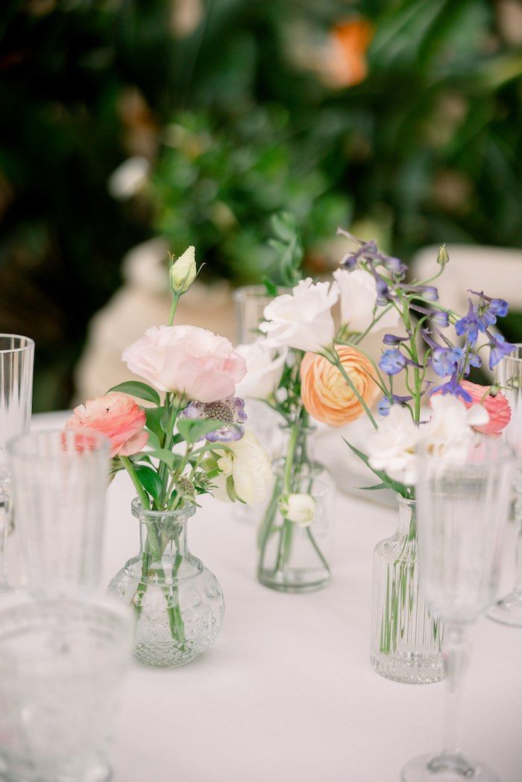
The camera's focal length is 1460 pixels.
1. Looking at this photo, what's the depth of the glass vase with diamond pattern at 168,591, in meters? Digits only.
0.948
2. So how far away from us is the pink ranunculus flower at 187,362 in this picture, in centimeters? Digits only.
89.8
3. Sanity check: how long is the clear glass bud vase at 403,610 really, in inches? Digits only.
4.9
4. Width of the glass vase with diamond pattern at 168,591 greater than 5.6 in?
no
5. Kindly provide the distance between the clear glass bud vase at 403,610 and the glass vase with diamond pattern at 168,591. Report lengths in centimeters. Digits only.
15.6
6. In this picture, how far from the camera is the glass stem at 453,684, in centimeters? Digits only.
83.5
